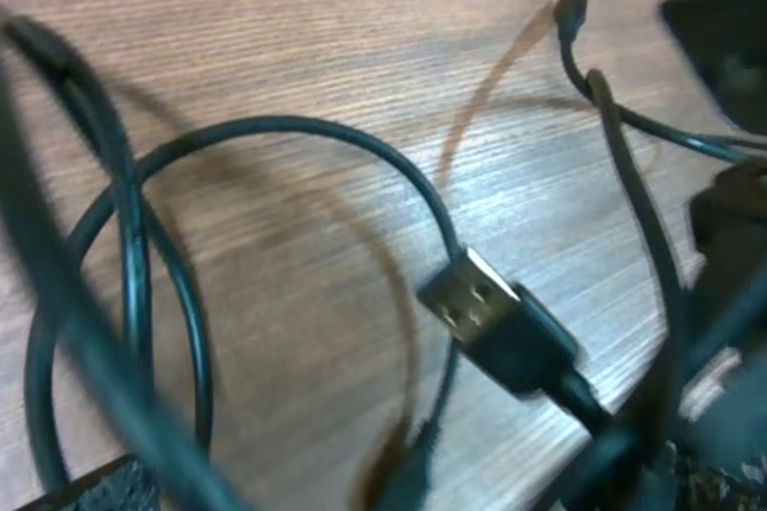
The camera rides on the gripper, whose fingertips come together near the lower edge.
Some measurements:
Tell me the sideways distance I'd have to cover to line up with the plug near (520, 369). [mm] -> Roughly 25 mm right for the plug near (520, 369).
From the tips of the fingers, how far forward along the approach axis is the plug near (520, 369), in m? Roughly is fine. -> Estimated 0.05 m.
